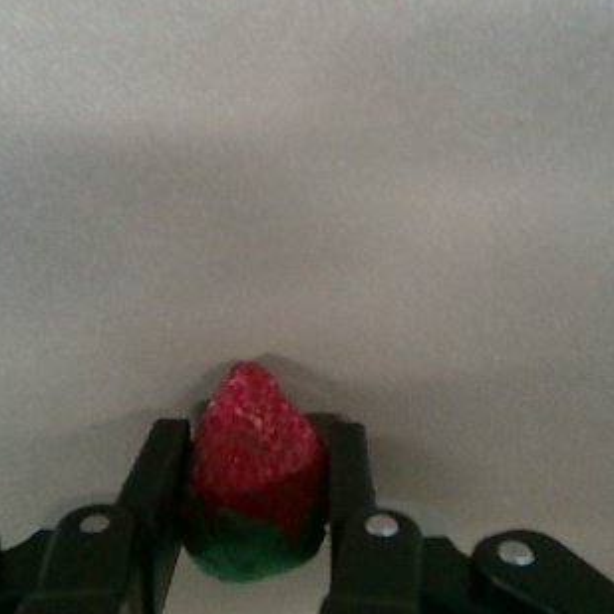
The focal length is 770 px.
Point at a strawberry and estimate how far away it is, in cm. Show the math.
Pixel: (257, 463)
Endpoints: (254, 362), (254, 579)
Size in pixels = 579 − 362 = 217 px
Actual size ≈ 4.0 cm
Distance from the camera = focal length × actual size / size in pixels = 770 × 4.0 / 217 = 14.2 cm
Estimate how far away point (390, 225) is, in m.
0.152
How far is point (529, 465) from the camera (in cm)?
16.0
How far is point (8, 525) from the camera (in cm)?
16.9
